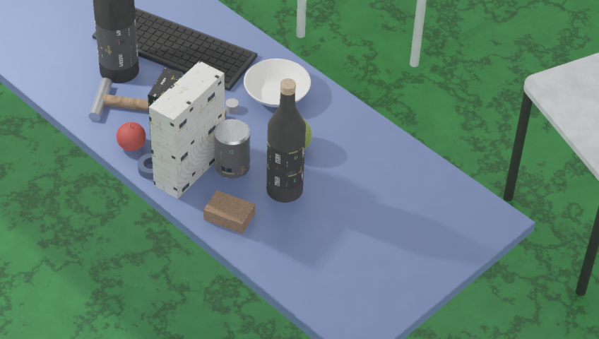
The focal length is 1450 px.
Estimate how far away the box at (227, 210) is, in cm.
296.3
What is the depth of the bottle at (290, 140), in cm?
290.0
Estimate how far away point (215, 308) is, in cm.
387.8
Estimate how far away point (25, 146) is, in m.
4.27
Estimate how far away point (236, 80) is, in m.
3.21
